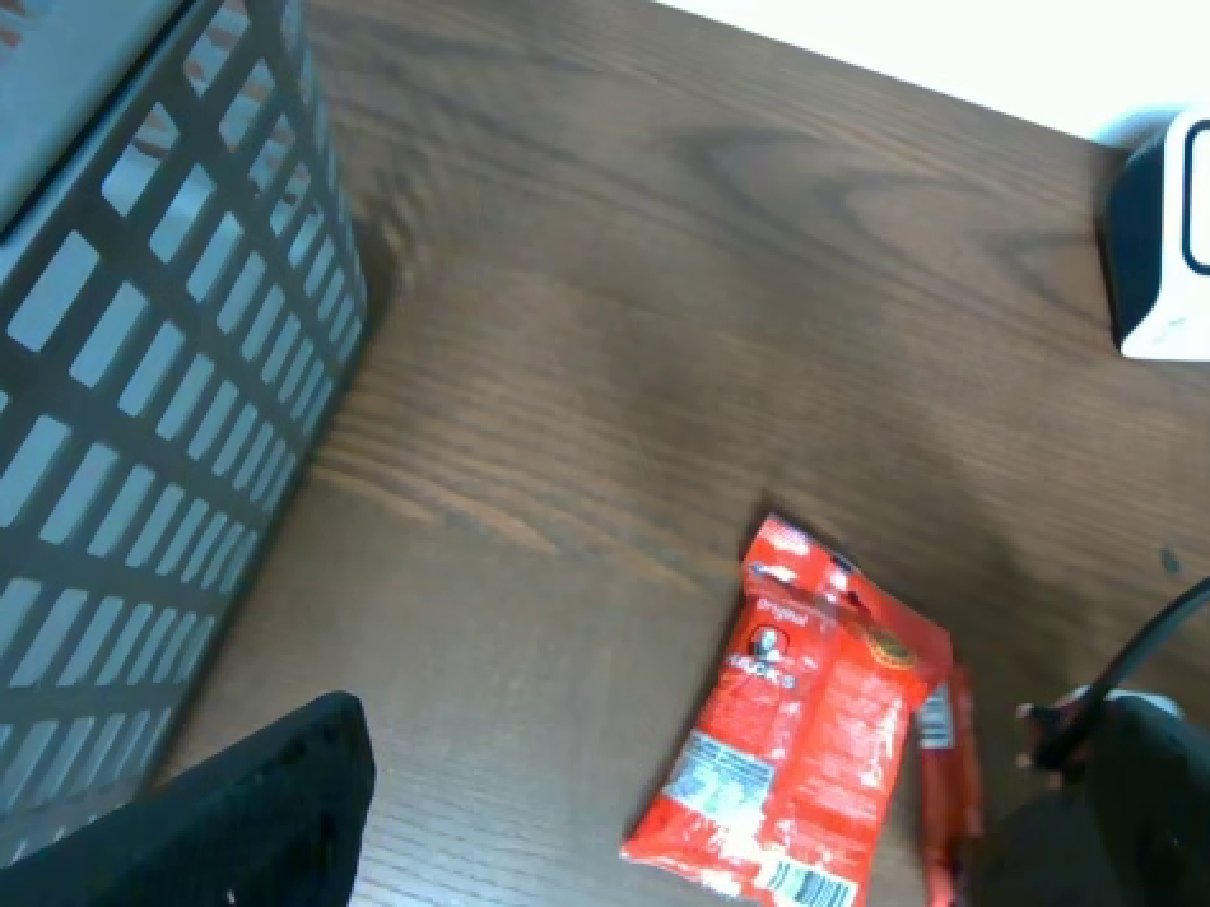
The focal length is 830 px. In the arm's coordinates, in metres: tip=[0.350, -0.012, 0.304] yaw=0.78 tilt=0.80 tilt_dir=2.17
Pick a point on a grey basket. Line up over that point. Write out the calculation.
Grey basket: pixel (138, 294)
Going straight down, the gripper lands at: (599, 733)
Error right in the picture ≈ -0.127 m
Error up in the picture ≈ 0.100 m
Picture right, in the arm's axes = (cos(yaw), sin(yaw)) = (cos(0.78), sin(0.78)) = (0.711, 0.703)
Picture up, in the arm's axes = (-sin(yaw), cos(yaw)) = (-0.703, 0.711)
Move = error right · picture right + error up · picture up = -0.127 · (0.711, 0.703) + 0.100 · (-0.703, 0.711) = (-0.161, -0.018) m
Target = tip + move = (0.350, -0.012) + (-0.161, -0.018) = (0.189, -0.030) m
Length of the move = √((-0.161)² + (-0.018)²) = 0.162 m
Lined up before moving (within 0.02 m)? 0.162 ≥ 0.02, so no
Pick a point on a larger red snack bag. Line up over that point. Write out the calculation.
Larger red snack bag: pixel (760, 826)
Going straight down, the gripper lands at: (599, 733)
Error right in the picture ≈ 0.070 m
Error up in the picture ≈ -0.039 m
Picture right, in the arm's axes = (cos(yaw), sin(yaw)) = (cos(0.78), sin(0.78)) = (0.711, 0.703)
Picture up, in the arm's axes = (-sin(yaw), cos(yaw)) = (-0.703, 0.711)
Move = error right · picture right + error up · picture up = 0.070 · (0.711, 0.703) + (-0.039) · (-0.703, 0.711) = (0.077, 0.021) m
Target = tip + move = (0.350, -0.012) + (0.077, 0.021) = (0.427, 0.009) m
Length of the move = √(0.077² + 0.021²) = 0.080 m
Lined up before moving (within 0.02 m)? 0.080 ≥ 0.02, so no
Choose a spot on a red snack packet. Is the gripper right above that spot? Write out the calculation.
Red snack packet: pixel (953, 796)
Going straight down, the gripper lands at: (599, 733)
Error right in the picture ≈ 0.168 m
Error up in the picture ≈ -0.027 m
Picture right, in the arm's axes = (cos(yaw), sin(yaw)) = (cos(0.78), sin(0.78)) = (0.711, 0.703)
Picture up, in the arm's axes = (-sin(yaw), cos(yaw)) = (-0.703, 0.711)
Move = error right · picture right + error up · picture up = 0.168 · (0.711, 0.703) + (-0.027) · (-0.703, 0.711) = (0.138, 0.099) m
Target = tip + move = (0.350, -0.012) + (0.138, 0.099) = (0.488, 0.087) m
Length of the move = √(0.138² + 0.099²) = 0.170 m
Lined up (within 0.02 m)? 0.170 ≥ 0.02, so no
